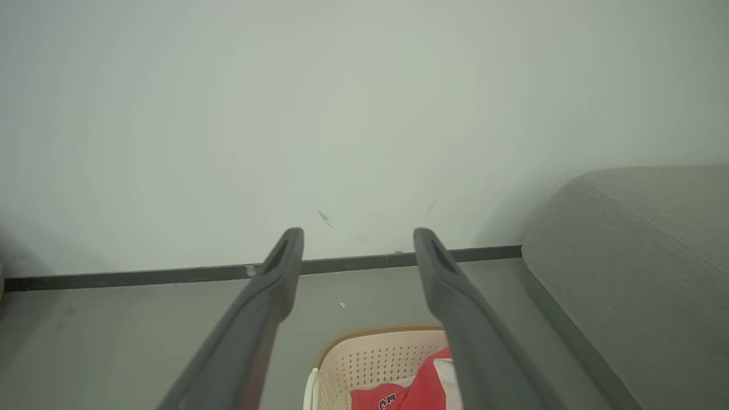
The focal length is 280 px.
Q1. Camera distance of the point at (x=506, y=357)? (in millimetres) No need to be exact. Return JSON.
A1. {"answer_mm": 58}

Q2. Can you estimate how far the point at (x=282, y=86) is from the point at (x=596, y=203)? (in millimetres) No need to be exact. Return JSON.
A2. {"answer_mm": 594}

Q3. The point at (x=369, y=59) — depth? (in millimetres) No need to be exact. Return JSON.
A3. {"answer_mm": 492}

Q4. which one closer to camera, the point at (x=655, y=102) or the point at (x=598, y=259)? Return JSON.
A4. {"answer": "point at (x=598, y=259)"}

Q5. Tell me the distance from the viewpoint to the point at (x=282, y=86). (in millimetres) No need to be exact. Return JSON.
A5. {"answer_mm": 499}

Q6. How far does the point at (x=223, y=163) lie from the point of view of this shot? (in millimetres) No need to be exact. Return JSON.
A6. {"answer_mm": 564}

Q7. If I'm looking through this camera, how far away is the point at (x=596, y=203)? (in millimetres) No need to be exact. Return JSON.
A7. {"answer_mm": 483}

